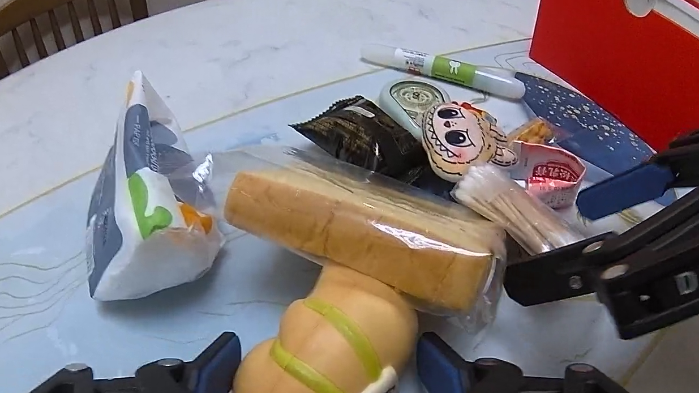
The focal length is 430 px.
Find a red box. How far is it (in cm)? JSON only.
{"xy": [630, 42], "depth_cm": 25.4}
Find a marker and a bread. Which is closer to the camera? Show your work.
Marker: pixel (498, 82), depth ≈ 30.4 cm
Bread: pixel (429, 248), depth ≈ 13.3 cm
Comparison: 13.3 < 30.4
Answer: bread
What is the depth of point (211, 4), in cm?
47.5
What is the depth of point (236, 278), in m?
0.205
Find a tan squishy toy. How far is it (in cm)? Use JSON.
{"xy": [309, 387], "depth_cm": 12.0}
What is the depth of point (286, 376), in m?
0.123
